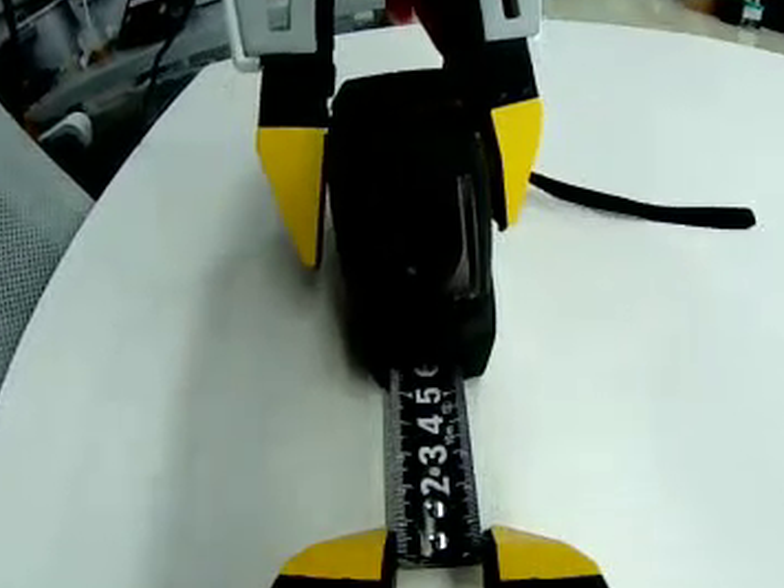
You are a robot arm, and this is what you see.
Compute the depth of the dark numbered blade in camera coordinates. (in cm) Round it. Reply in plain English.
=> The distance from the camera to the dark numbered blade comes out to 12 centimetres.
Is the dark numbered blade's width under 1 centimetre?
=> No.
